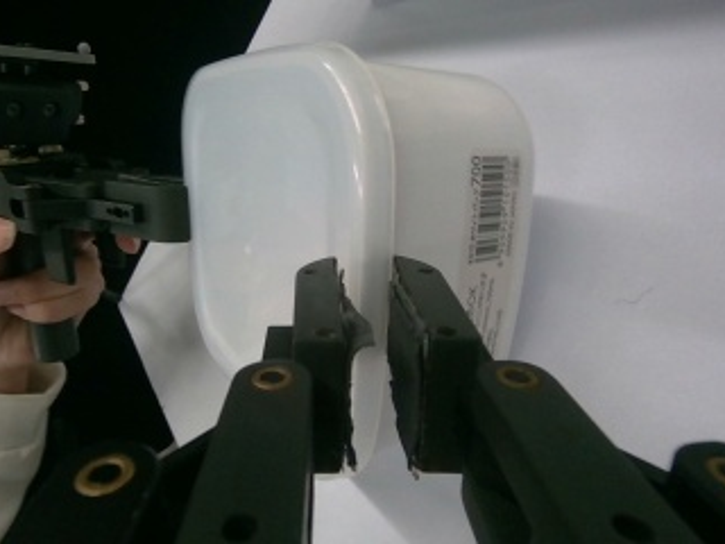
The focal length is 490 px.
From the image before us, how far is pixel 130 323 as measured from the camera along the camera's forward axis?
1.458 ft

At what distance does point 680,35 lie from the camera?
159 mm

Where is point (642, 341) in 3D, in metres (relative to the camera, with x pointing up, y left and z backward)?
(-0.018, -0.074, -0.136)

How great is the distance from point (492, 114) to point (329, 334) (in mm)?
94

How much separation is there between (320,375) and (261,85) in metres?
0.104

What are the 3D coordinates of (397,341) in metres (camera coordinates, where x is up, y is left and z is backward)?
(-0.013, -0.006, -0.092)

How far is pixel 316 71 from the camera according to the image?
10.8 cm

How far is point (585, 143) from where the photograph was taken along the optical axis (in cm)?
16.9

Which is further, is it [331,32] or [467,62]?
[331,32]

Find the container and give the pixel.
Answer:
(297, 171)

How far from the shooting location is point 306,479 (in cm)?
5.1

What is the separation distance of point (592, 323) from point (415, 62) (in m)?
0.169

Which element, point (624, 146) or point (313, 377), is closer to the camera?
point (313, 377)

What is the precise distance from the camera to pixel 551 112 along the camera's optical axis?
0.183 meters

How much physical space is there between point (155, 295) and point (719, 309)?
398 mm

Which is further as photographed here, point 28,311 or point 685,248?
point 28,311

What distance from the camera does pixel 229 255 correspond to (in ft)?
0.601

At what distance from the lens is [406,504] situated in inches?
6.68
